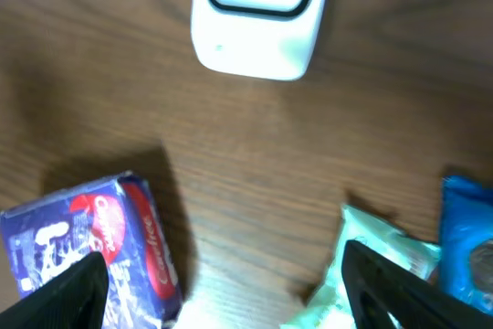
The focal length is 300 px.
Input: I'm aiming for the blue pack seen at (476, 227): left or right from here? Use a full sentence.
Output: In the photo, the blue pack seen at (476, 227) is found to the right of the gripper.
Input: In this picture, the packet seen at (414, 254) is left of the gripper or right? Use a full sentence.
Output: With the gripper as reference, the packet seen at (414, 254) sits to the right.
Input: Give the along-axis distance from the fingertip plane to the packet seen at (414, 254). Use a full sentence.
Output: The along-axis distance from the fingertips to the packet seen at (414, 254) works out to 10.3 cm.
Input: How far to go forward till I'm level with the blue pack seen at (476, 227)? Use a full sentence.
Output: In the gripper's forward direction, the gap from the tips to the blue pack seen at (476, 227) measures 10.3 cm.
